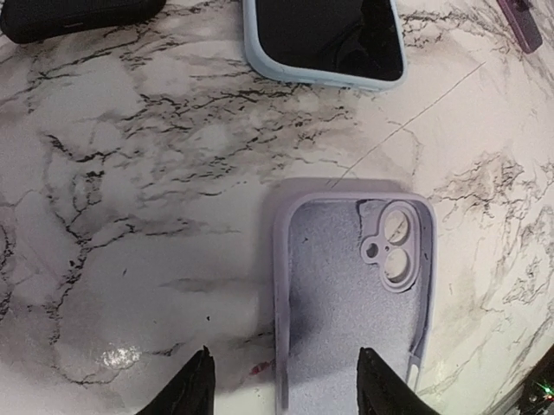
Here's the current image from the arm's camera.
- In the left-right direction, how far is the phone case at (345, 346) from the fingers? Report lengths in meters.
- Roughly 0.028 m right.
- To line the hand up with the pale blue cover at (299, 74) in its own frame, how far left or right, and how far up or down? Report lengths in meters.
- The gripper should go 0.005 m right and 0.092 m up.
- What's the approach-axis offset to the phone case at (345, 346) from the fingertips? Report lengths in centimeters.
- 2.4 cm along the approach axis.
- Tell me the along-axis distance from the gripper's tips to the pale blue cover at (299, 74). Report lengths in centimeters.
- Looks like 5.0 cm.
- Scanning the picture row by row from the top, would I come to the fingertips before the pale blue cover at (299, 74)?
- No.
